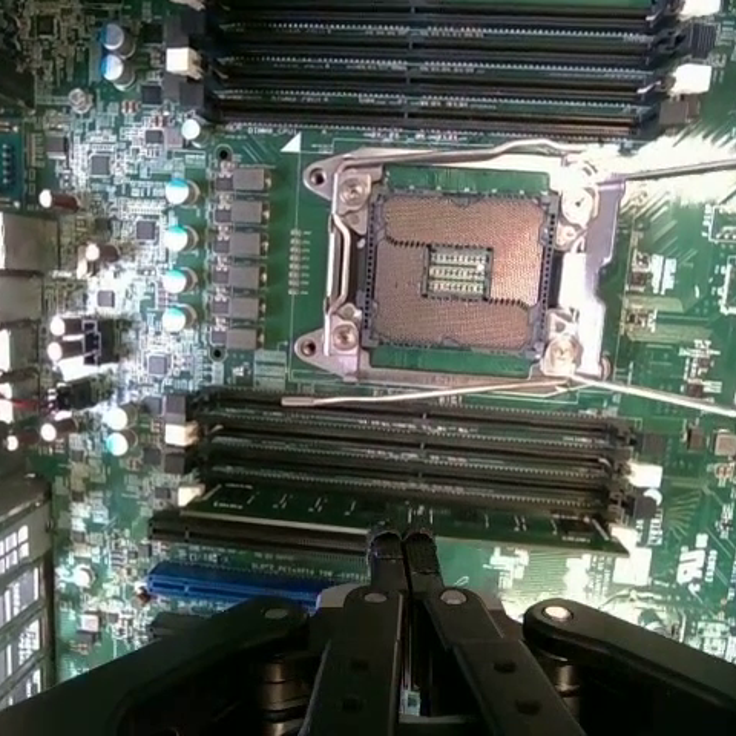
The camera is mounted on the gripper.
Which has less clearance from the photo's top edge, the ram or the empty processor socket? the empty processor socket
A curtain is raised over the photo from its bottom edge. Which of the empty processor socket or the ram gets covered first? the ram
If the goal is to get the ram farther from the photo's vertical midline, should I tap its left or right side? left
Between the ram and the image centre, which has the smaller pixel x-coordinate, the centre or the object? the centre
